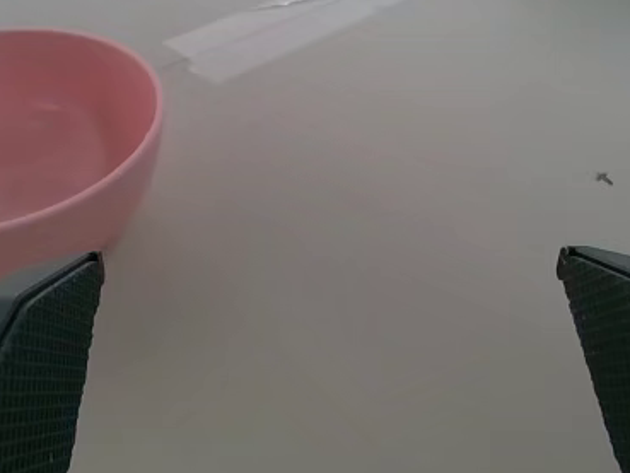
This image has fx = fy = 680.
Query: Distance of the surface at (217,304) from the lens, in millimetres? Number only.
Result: 254
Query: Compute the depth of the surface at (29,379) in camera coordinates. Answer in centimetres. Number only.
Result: 7
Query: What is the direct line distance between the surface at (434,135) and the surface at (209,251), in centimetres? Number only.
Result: 14
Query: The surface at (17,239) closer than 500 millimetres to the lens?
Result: yes
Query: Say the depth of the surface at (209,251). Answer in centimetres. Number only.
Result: 27
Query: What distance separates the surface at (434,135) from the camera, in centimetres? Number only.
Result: 34
